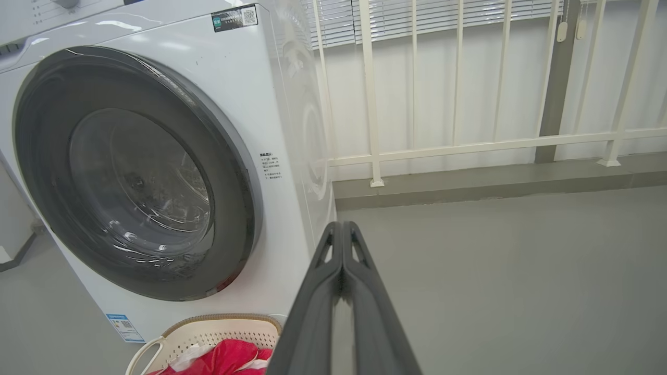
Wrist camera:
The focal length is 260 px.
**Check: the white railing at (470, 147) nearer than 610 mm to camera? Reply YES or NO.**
NO.

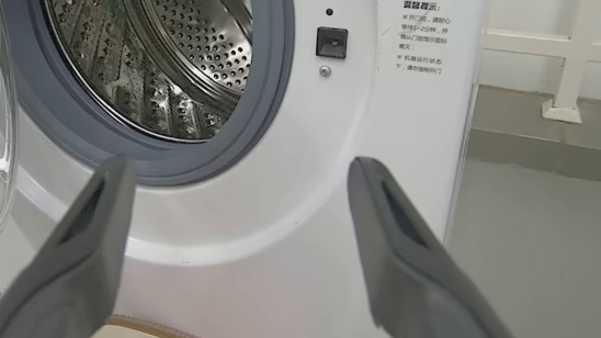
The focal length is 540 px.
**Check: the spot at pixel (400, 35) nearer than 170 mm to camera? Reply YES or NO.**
NO.

